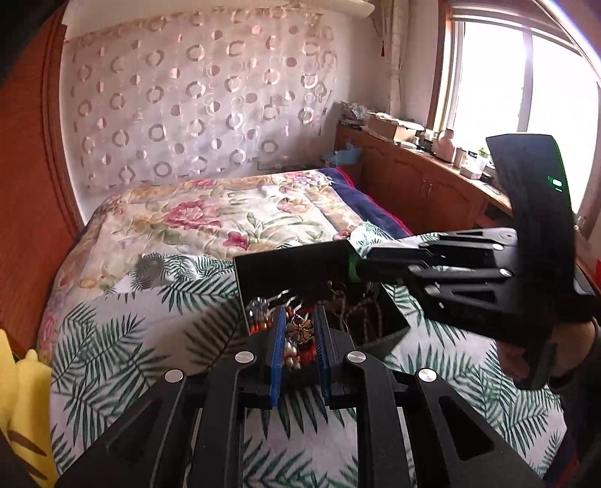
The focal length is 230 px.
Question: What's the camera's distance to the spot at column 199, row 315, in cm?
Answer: I'd say 23.0 cm.

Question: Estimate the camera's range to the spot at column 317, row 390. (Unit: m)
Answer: That's 0.181 m.

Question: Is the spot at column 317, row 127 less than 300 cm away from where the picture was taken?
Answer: yes

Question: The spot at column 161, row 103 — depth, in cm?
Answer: 123.0 cm or so.

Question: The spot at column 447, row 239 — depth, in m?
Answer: That's 0.157 m.

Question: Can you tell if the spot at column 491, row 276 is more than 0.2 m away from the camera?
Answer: no

